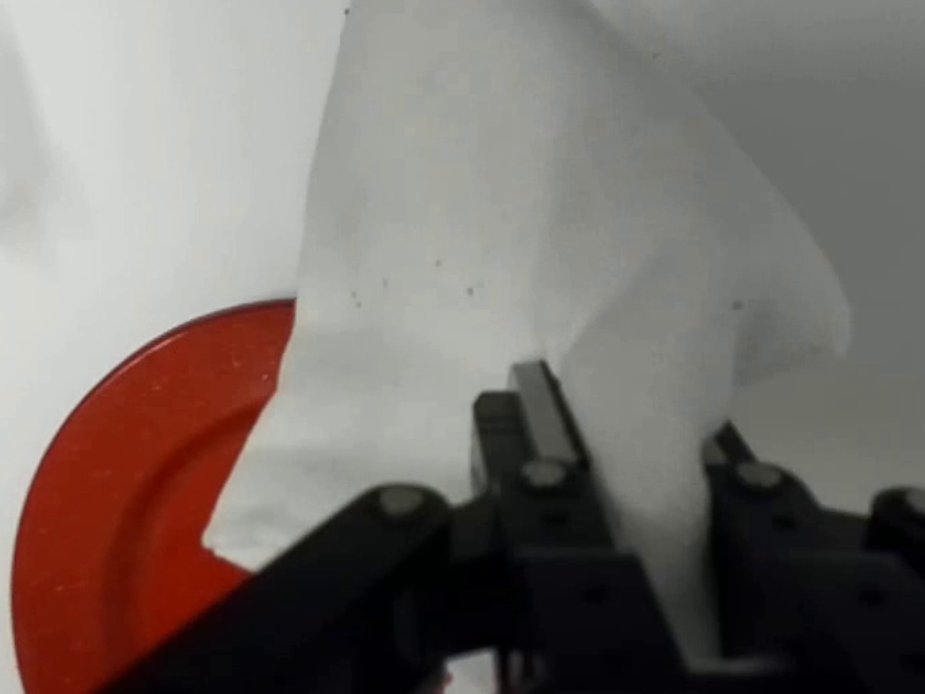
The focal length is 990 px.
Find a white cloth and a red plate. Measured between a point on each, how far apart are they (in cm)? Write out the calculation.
White cloth: pixel (550, 221), depth ≈ 16.7 cm
Red plate: pixel (119, 574), depth ≈ 38.1 cm
Difference in the image plane ≈ 17.6 cm
Depth difference = 38.1 - 16.7 = 21.4 cm
Distance = √(difference in the image plane² + depth difference²) = √(17.6² + 21.4²) = 27.7 cm
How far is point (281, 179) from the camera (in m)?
0.359
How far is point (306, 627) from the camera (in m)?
0.097
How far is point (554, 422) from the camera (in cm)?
14.7
